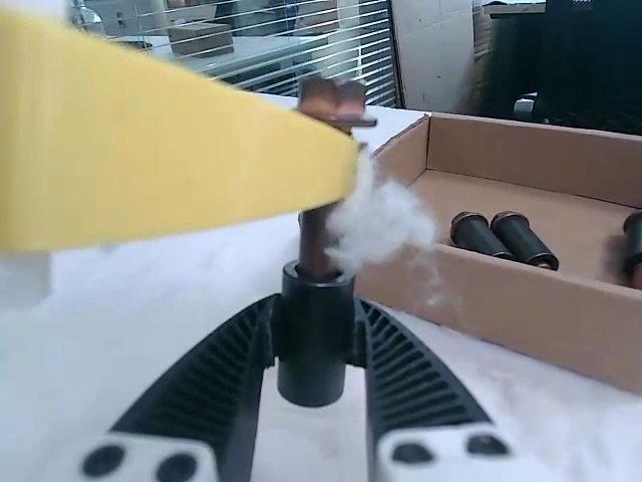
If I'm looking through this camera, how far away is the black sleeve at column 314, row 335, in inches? approximately 4.7 in
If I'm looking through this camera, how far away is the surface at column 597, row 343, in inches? approximately 6.2 in
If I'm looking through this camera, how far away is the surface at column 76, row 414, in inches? approximately 7.0 in
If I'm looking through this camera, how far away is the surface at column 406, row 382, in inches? approximately 3.8 in
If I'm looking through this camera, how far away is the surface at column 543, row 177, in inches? approximately 11.2 in
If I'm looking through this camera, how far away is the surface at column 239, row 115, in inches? approximately 2.7 in
